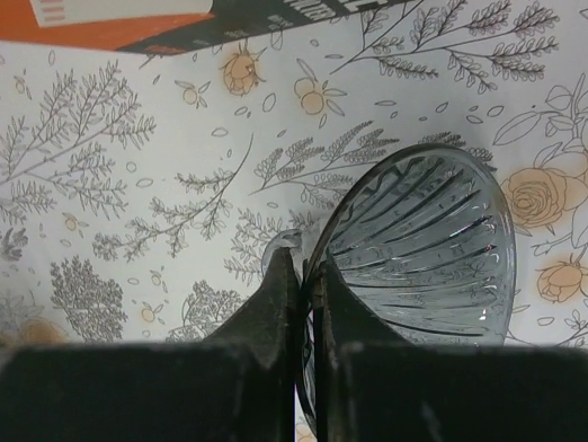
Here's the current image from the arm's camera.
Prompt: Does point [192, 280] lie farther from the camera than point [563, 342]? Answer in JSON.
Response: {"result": true}

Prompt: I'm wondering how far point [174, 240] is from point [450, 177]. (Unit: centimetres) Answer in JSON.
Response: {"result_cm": 15.2}

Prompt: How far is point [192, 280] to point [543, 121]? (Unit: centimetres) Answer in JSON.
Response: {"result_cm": 19.3}

